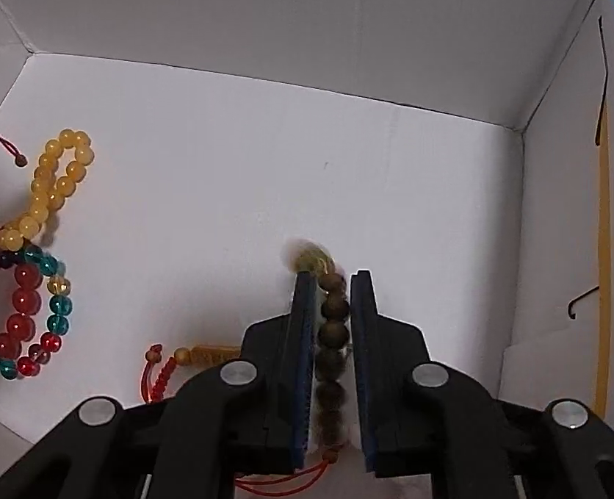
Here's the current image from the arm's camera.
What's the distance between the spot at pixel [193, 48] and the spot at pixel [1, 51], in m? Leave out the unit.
0.146
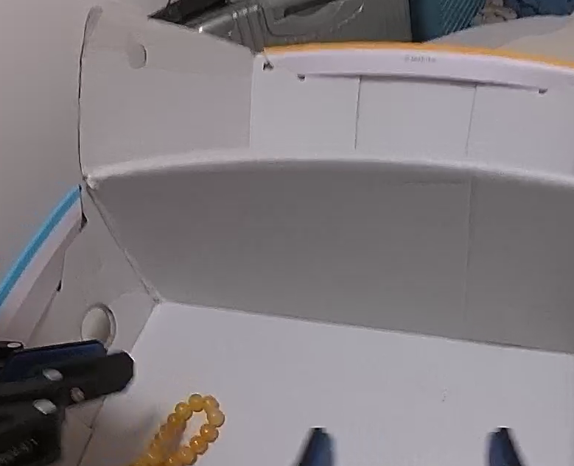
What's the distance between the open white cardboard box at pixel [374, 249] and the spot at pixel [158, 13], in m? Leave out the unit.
0.684
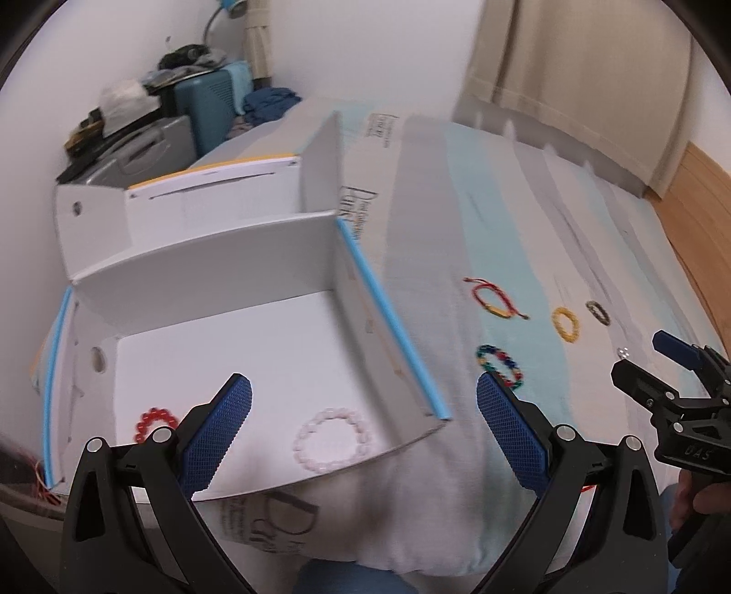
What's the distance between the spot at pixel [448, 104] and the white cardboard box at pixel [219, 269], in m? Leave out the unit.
1.156
